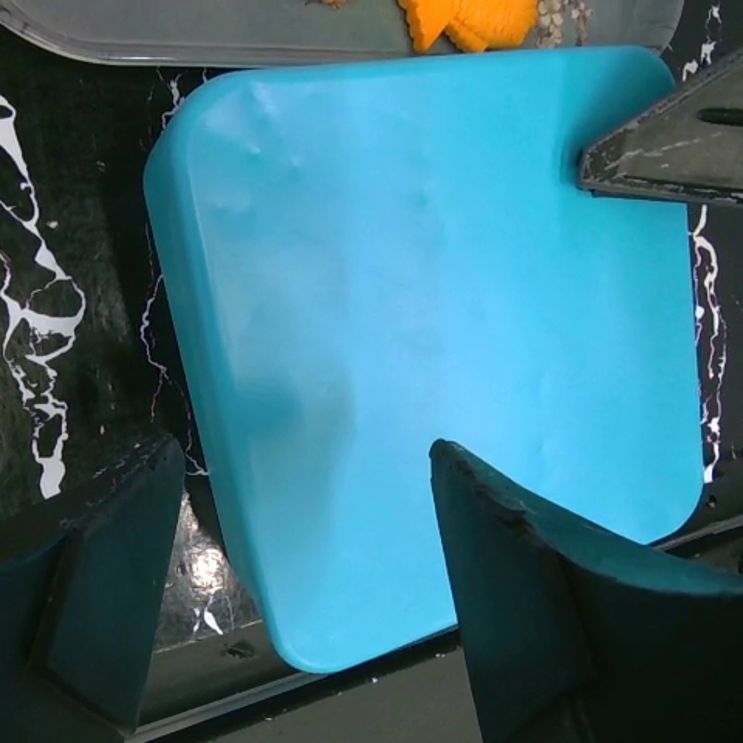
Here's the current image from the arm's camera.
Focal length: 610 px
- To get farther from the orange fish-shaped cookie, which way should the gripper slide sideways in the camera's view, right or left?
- left
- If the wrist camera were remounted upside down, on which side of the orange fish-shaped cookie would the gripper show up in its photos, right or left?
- right
